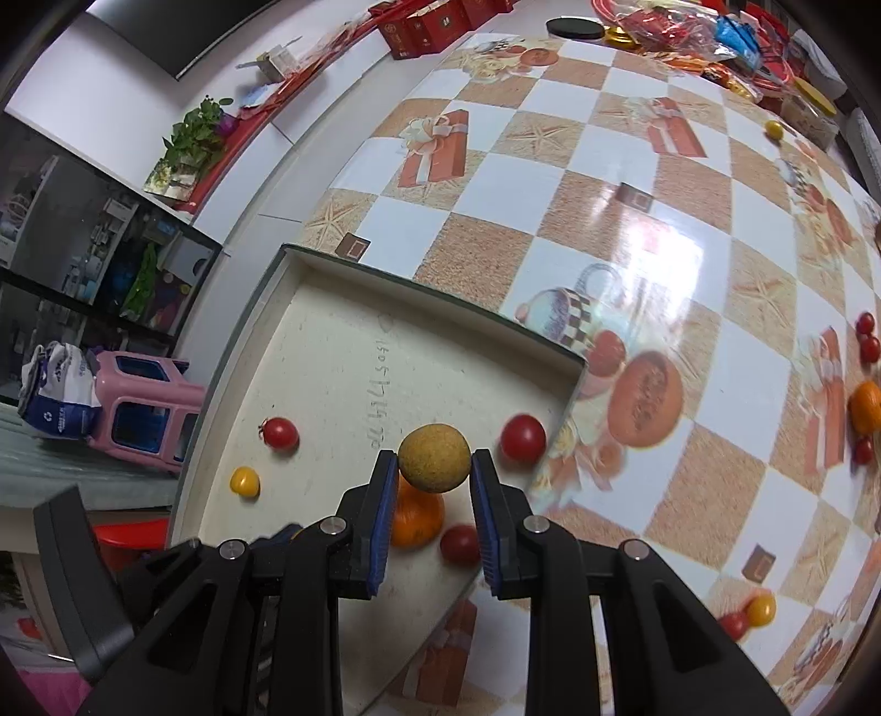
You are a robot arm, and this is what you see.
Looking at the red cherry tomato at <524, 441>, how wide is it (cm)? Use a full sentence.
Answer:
The real width of the red cherry tomato at <524, 441> is roughly 2.2 centimeters.
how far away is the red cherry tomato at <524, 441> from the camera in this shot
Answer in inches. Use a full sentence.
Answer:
In this image, the depth of the red cherry tomato at <524, 441> is roughly 5.9 inches.
